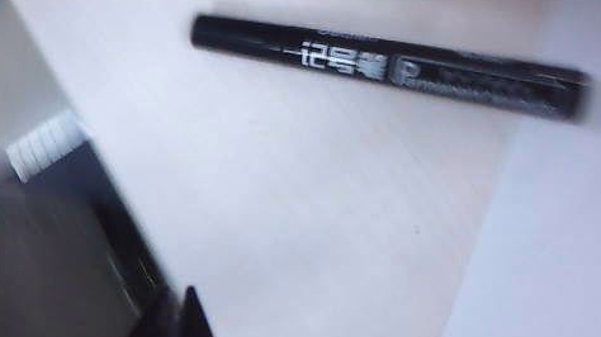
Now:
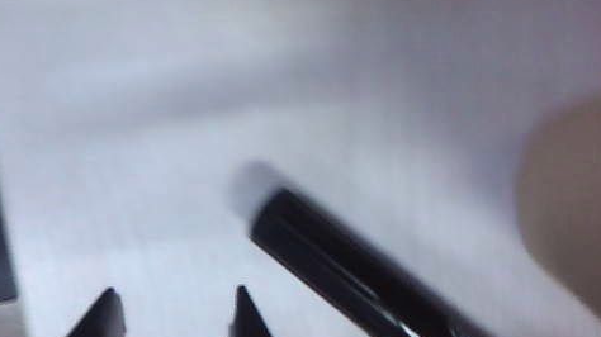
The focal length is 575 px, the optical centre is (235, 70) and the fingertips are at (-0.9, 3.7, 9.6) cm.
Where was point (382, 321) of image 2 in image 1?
[274, 52]
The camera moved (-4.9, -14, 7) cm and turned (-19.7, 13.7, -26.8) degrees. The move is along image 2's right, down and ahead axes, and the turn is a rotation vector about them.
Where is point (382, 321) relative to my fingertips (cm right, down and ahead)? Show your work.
Match in image 1: (274, 52)
Lens distortion: small
Corrected for the turn = (274, 52) rotated by (19.7, -13.7, 26.8) degrees = (190, -163)
Disparity in y = -163 - 321 = -484 px
Pixels from centre = -163 - 70 = -233 px
Depth = (focal length * move down - pixels from centre * move ahead) / disparity = (575 * (-14) - (-233) * 7) / (-484) = (-8050 - (-1631)) / (-484) = -6419 / (-484) = 13.3 cm
Right of the camera = (x - centre x) * depth / focal length = (382 - 235) * 13.3 / 575 = 3.4 cm
Down from the camera = (y - centre y) * depth / focal length = (321 - 70) * 13.3 / 575 = 5.8 cm
From the fingertips = (right, down, depth) - fingertips = (3.4, 5.8, 13.3) - (-0.9, 3.7, 9.6) = (4.3, 2.1, 3.7) cm
Is that point where the fingertips would close? no
